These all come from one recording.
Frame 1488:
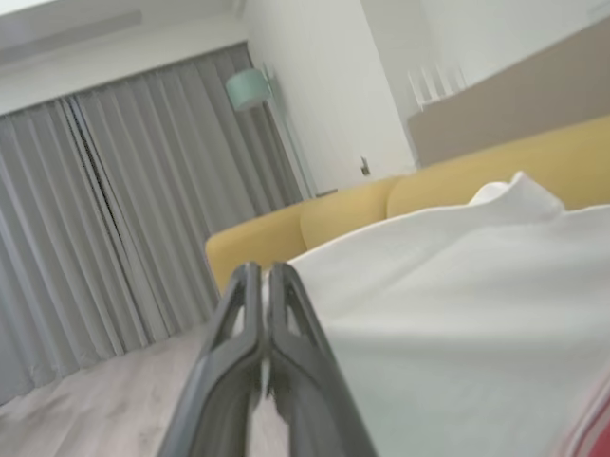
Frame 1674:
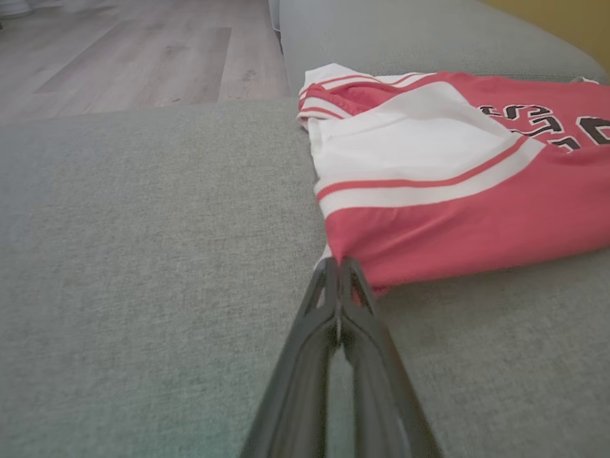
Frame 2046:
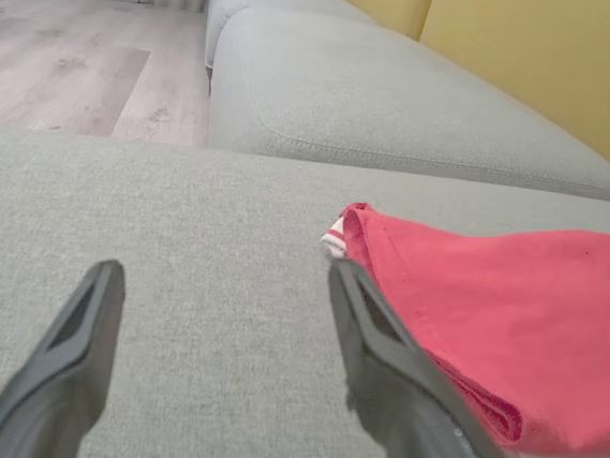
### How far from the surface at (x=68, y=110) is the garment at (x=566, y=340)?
approximately 1.49 metres

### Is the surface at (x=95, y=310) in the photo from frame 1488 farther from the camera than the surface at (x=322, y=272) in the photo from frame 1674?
yes

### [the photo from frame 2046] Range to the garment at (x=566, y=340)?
approximately 0.24 metres

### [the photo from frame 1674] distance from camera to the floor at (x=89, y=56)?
approximately 1.57 metres

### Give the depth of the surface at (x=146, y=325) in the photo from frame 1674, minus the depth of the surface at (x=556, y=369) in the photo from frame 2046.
-0.10 metres

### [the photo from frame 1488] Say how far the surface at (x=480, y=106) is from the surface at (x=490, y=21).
approximately 0.40 metres

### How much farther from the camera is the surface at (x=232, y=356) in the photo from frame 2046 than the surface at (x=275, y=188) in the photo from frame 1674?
0.04 metres

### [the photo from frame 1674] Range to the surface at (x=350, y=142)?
approximately 0.19 metres

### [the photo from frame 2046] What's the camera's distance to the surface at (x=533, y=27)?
approximately 1.12 metres

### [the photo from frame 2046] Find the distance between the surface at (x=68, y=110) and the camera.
approximately 1.44 metres

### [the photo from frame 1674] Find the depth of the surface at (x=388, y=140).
approximately 0.19 metres

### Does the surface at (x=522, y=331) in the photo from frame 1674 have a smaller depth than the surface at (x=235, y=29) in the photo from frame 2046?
yes

